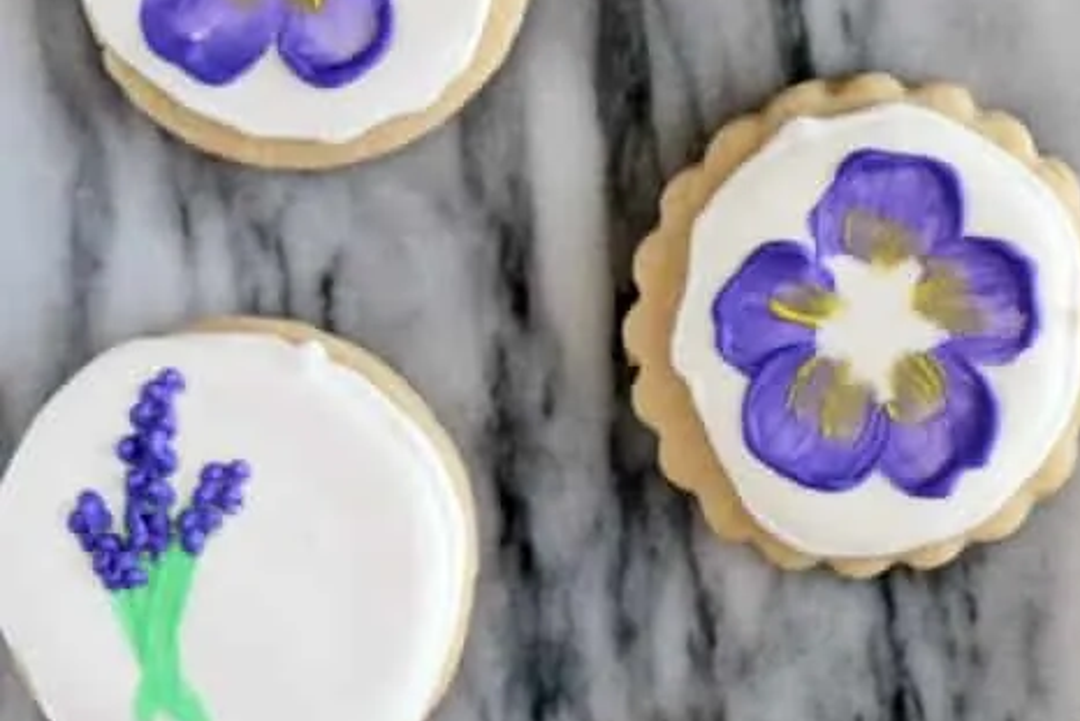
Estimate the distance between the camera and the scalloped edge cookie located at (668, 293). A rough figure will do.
0.62 m
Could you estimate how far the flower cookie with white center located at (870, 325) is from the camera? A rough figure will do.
0.61 m
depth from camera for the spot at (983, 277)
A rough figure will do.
0.61 m
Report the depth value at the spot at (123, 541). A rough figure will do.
0.62 m
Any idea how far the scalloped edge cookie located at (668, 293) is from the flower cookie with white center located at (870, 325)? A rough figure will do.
0.03 m
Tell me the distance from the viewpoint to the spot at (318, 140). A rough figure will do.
0.62 m
